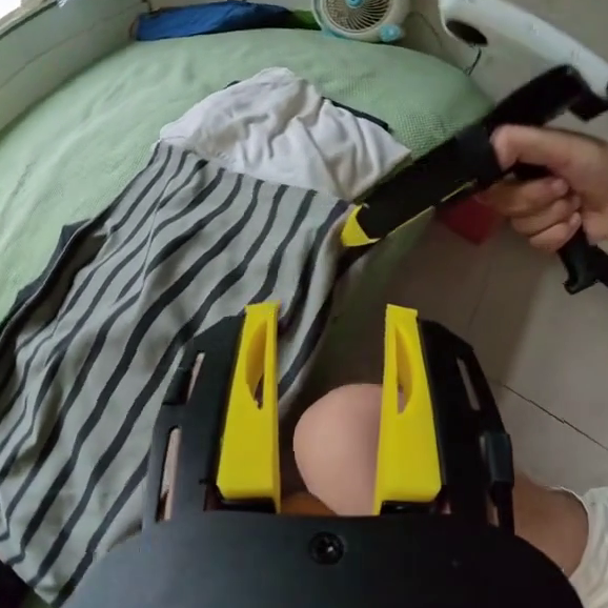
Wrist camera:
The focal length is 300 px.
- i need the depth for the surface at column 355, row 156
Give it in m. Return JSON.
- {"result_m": 0.418}
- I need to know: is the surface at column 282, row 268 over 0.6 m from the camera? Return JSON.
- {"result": false}
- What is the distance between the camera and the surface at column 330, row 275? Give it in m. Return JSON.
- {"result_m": 0.326}
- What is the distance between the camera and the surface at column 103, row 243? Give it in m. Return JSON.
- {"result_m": 0.379}
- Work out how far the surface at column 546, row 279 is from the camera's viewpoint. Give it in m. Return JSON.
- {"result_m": 0.953}
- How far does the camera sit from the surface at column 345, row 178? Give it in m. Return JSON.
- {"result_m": 0.394}
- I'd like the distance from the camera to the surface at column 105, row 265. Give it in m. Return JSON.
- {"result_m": 0.352}
